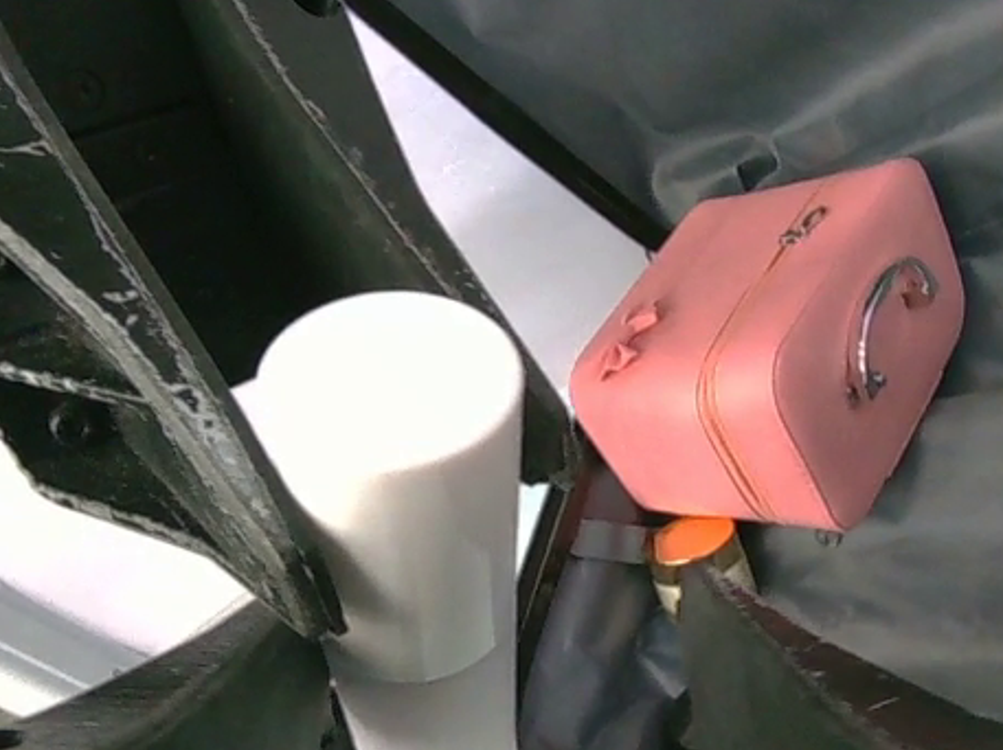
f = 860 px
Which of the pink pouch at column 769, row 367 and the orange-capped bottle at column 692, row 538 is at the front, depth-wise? pink pouch
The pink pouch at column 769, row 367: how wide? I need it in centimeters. 23.5
